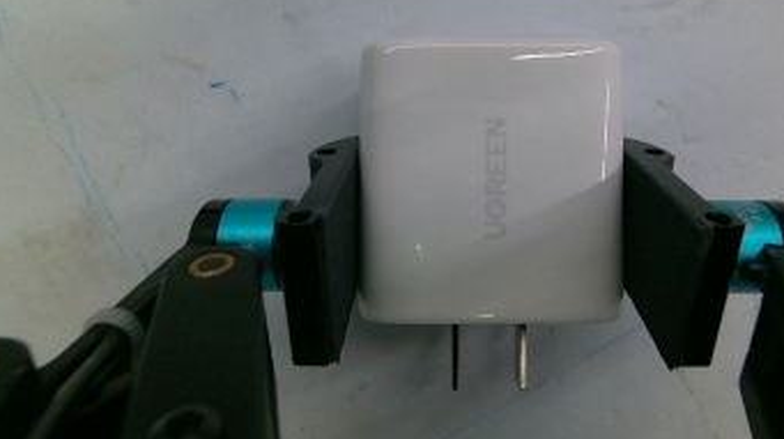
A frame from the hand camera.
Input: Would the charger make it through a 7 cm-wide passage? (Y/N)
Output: Y
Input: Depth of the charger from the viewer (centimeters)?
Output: About 7 cm.
